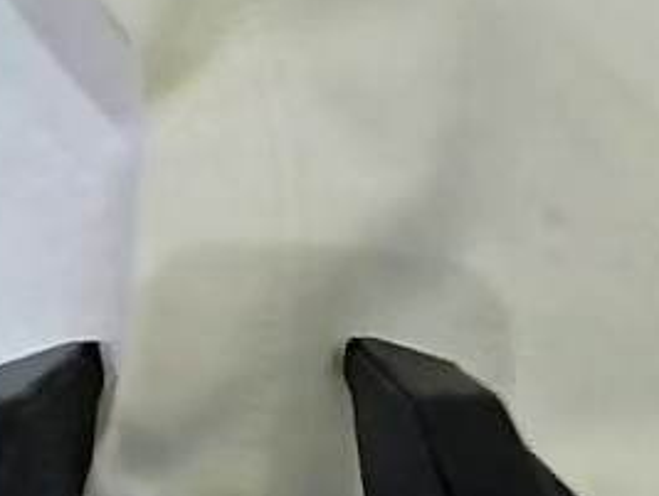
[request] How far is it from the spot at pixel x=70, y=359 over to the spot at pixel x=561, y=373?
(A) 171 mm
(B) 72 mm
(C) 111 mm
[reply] (B) 72 mm
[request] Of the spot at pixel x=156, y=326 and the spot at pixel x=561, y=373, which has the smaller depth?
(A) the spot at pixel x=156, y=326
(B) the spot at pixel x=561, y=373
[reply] (A) the spot at pixel x=156, y=326
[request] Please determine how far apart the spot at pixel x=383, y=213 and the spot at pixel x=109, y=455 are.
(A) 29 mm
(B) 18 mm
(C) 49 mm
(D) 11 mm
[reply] (C) 49 mm
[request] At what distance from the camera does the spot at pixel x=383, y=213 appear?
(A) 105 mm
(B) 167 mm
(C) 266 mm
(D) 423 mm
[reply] (A) 105 mm
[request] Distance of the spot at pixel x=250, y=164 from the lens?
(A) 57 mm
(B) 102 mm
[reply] (B) 102 mm
